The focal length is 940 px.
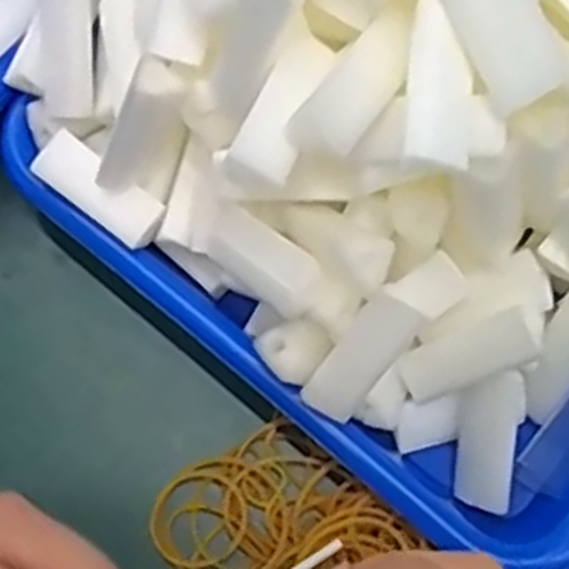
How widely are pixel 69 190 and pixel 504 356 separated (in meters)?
0.153

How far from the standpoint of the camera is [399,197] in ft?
0.950

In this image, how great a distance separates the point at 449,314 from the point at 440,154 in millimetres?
72

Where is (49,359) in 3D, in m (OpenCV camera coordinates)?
(-0.086, 0.028, 0.344)

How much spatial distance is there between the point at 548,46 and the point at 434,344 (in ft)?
0.327

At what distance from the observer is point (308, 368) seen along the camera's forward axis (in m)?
0.292

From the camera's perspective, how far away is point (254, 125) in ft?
0.856

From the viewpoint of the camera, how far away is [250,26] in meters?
0.262

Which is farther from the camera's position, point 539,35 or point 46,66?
point 46,66

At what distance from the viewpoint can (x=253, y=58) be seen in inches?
10.44

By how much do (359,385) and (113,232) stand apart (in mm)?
99

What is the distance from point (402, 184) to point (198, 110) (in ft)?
0.217

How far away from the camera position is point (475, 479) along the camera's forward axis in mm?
311

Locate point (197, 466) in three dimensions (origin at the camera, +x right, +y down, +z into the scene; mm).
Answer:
(-31, 64, 327)

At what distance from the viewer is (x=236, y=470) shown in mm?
325

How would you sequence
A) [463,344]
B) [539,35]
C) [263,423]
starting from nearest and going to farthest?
[539,35] < [463,344] < [263,423]

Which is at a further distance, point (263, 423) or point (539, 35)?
point (263, 423)

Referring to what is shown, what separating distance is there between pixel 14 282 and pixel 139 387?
6.2 centimetres

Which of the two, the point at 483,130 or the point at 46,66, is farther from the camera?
the point at 46,66

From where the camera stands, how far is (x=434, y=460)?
323mm

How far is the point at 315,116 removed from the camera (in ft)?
0.821

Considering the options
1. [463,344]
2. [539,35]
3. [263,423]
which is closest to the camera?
[539,35]

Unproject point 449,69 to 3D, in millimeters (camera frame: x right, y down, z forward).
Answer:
(44, -58, 257)
